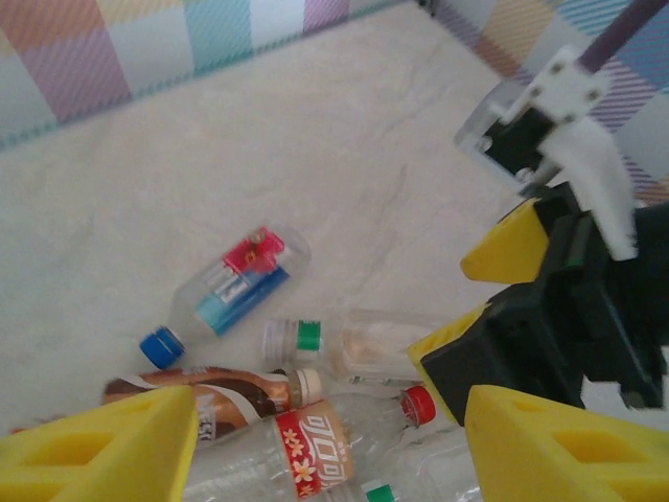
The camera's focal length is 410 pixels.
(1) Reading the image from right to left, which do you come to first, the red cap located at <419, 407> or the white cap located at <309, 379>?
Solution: the red cap
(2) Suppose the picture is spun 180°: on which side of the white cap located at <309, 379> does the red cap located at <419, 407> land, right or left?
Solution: left
